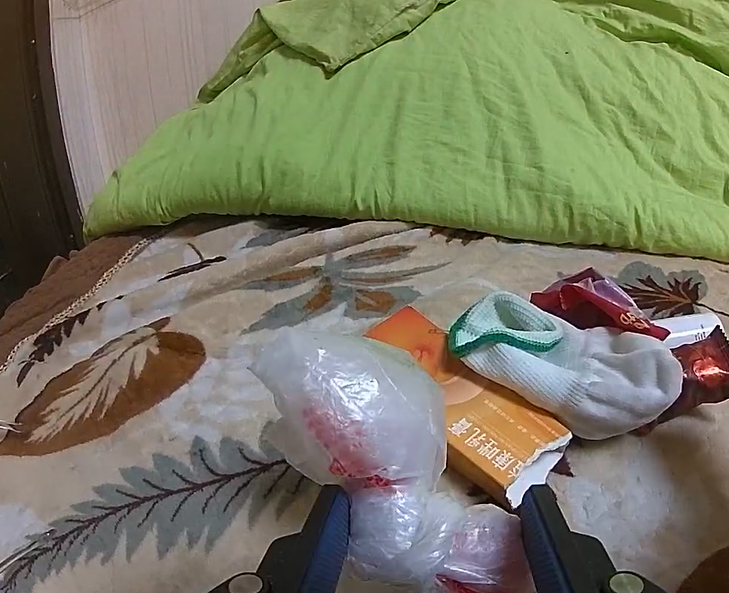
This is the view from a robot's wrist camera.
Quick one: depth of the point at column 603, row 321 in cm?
20.3 cm
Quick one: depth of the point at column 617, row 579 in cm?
6.4 cm
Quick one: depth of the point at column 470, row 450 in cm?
16.8 cm
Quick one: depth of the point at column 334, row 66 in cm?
47.0 cm
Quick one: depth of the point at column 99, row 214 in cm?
52.6 cm
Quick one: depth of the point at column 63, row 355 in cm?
31.2 cm
